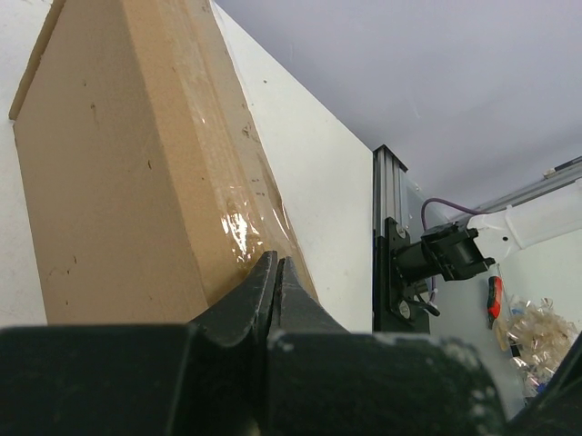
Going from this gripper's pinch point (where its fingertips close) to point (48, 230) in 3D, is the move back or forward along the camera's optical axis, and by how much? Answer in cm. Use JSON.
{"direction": "forward", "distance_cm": 8.3}

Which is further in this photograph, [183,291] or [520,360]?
[520,360]

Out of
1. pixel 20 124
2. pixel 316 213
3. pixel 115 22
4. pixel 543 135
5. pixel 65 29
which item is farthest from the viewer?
pixel 543 135

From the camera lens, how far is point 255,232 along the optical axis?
0.149 m

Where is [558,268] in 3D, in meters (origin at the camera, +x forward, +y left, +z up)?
(1.053, -0.804, -0.138)

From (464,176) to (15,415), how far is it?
899 millimetres

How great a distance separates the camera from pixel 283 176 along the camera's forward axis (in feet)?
1.627

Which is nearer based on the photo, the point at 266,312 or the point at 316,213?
the point at 266,312

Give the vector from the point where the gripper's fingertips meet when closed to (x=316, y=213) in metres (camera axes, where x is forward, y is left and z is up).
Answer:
(0.367, -0.045, 0.030)

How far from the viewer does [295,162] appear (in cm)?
53.0

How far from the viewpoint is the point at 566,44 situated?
0.578 metres

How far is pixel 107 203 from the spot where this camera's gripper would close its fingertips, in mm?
88

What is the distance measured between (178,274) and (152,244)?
22mm

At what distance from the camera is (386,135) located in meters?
0.775

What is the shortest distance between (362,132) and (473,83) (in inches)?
8.96

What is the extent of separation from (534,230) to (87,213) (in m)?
0.535

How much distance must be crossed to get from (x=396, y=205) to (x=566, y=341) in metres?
0.526

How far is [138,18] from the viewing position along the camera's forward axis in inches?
5.95

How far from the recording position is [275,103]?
0.560 metres

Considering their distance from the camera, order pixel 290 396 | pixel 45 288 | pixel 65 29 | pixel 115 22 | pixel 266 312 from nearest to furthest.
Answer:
pixel 290 396, pixel 266 312, pixel 115 22, pixel 65 29, pixel 45 288

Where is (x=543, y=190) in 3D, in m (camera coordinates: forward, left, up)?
(0.752, -0.541, 0.068)

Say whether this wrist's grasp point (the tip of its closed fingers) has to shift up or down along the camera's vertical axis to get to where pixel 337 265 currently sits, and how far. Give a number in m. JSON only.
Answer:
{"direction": "down", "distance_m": 0.044}

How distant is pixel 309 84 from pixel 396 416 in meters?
0.751

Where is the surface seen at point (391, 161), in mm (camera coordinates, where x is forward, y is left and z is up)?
(784, -225, 134)

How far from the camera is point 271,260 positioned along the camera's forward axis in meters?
0.134

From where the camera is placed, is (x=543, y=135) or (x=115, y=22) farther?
(x=543, y=135)

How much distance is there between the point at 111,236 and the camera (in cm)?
16.8
